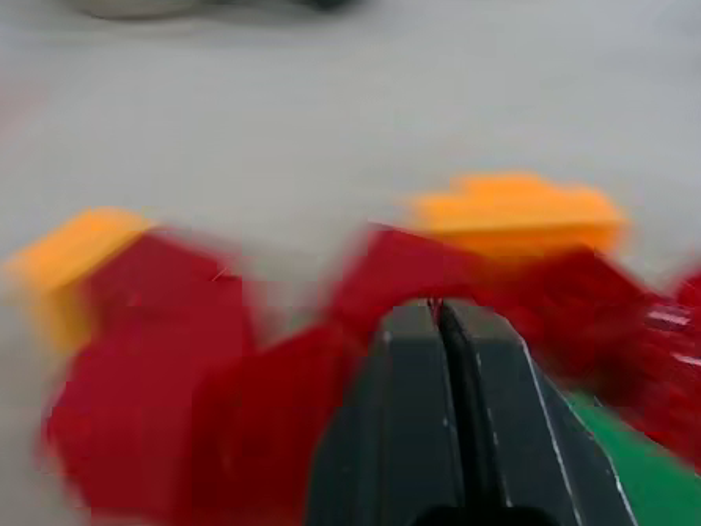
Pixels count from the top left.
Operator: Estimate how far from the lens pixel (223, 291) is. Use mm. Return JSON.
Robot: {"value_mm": 154}
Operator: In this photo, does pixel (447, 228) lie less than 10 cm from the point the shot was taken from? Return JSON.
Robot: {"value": false}
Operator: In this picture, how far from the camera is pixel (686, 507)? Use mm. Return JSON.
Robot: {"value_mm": 111}
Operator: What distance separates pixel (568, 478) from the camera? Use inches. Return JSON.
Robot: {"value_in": 2.3}
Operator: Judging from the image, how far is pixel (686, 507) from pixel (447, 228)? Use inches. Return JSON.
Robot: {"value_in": 3.7}
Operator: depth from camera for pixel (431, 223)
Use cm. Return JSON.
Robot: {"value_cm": 17.8}
